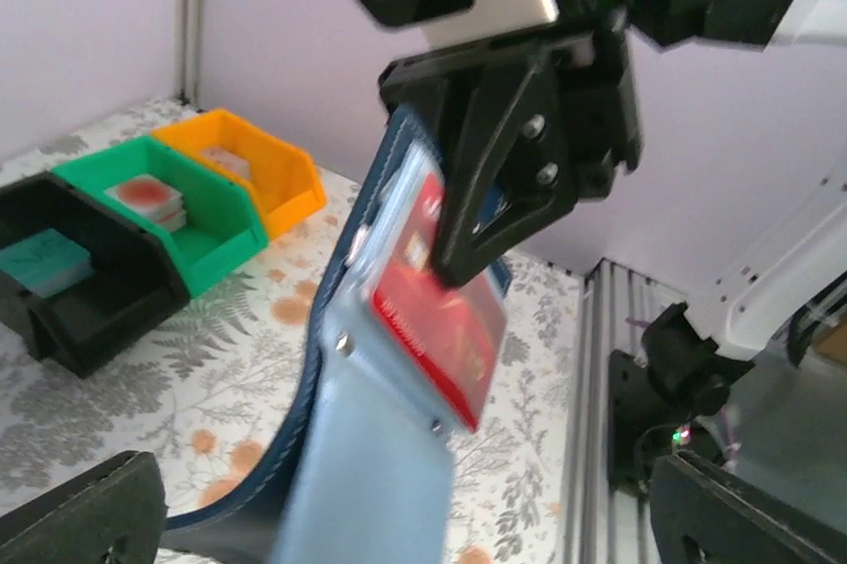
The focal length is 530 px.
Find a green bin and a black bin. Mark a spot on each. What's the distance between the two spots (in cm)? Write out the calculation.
Green bin: at (159, 207), depth ~ 56.6 cm
Black bin: at (37, 269), depth ~ 48.6 cm
Gap across the image ~ 10.5 cm
Depth gap = 56.6 - 48.6 = 8.0 cm
Distance = sqrt(gap across the image**2 + depth gap**2) = sqrt(10.5**2 + 8.0**2) = 13.2 cm
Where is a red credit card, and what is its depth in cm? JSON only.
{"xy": [442, 322], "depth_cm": 18.1}
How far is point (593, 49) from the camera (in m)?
0.19
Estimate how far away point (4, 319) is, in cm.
44.7
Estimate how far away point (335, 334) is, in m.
0.14
